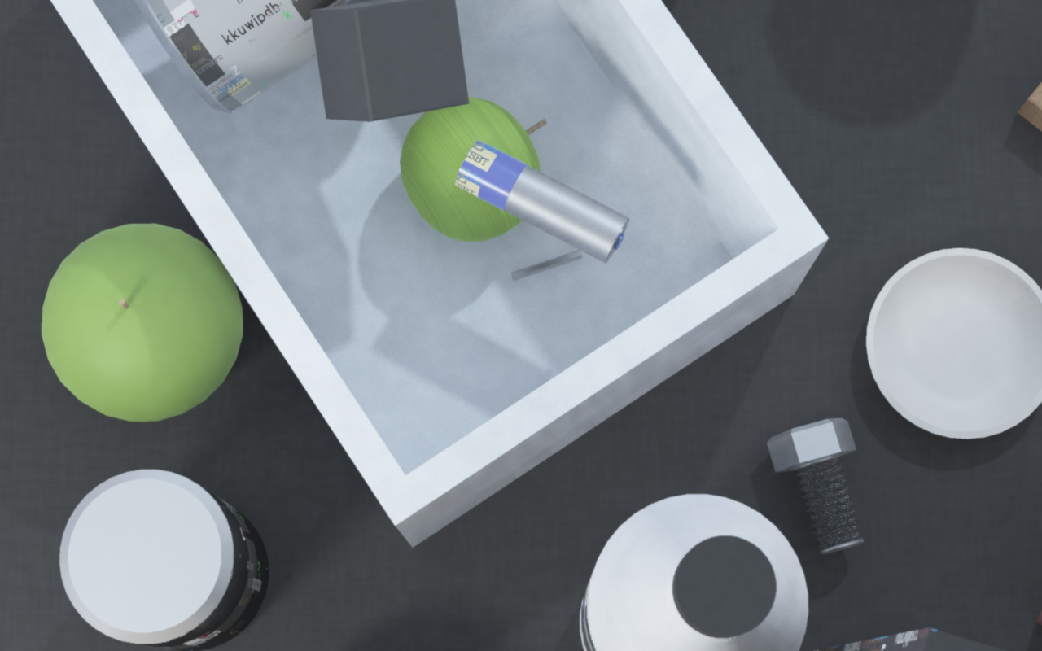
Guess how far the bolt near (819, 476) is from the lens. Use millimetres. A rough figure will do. 948 mm
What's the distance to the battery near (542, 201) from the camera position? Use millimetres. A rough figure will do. 903 mm
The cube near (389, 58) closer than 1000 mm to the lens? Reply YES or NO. YES
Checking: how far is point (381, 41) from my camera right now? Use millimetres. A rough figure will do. 866 mm
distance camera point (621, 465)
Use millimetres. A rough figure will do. 971 mm
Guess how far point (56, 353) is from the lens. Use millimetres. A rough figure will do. 920 mm
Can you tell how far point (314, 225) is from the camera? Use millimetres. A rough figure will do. 987 mm
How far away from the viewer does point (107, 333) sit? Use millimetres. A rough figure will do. 905 mm
